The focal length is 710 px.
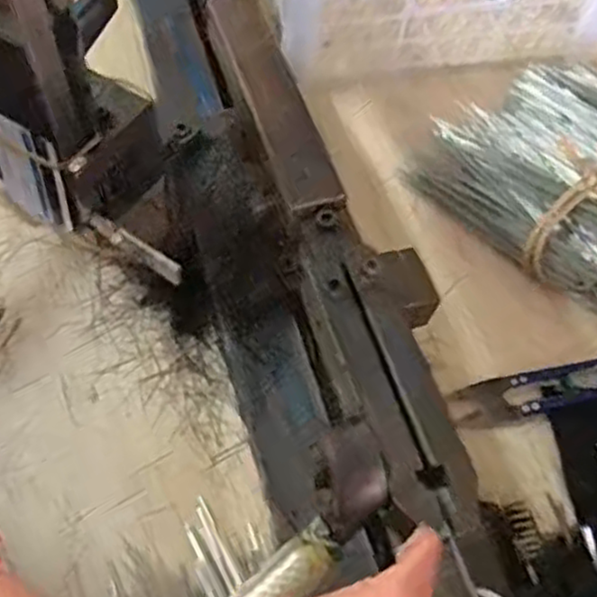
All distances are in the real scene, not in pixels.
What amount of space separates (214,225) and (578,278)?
23.4cm

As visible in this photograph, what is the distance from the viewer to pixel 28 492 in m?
0.427

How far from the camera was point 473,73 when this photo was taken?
581 mm

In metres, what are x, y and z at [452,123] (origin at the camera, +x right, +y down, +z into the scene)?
(0.117, -0.134, 0.546)

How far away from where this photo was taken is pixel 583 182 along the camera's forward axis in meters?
0.487

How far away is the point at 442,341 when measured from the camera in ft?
1.576

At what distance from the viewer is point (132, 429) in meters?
0.448

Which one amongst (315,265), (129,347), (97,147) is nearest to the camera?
(315,265)

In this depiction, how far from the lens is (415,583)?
24.8 centimetres

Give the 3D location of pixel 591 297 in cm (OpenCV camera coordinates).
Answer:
(18.2, -0.4, 48.2)

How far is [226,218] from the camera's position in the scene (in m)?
0.478

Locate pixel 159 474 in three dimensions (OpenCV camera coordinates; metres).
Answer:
(-0.084, 0.102, 0.437)

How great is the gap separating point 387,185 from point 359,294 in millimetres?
228

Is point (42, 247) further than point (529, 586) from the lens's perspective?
Yes

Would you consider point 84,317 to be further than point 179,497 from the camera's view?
Yes

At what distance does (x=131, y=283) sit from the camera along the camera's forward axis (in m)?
0.486

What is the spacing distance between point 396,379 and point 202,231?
0.725 ft

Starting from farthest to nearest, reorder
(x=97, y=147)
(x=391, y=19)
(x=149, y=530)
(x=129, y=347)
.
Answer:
1. (x=391, y=19)
2. (x=129, y=347)
3. (x=149, y=530)
4. (x=97, y=147)

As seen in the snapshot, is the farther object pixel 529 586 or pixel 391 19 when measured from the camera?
pixel 391 19

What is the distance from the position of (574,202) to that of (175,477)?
30.7cm

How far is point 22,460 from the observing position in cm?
43.5

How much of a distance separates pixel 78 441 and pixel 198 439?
2.90 inches

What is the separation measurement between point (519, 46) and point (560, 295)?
0.220 metres
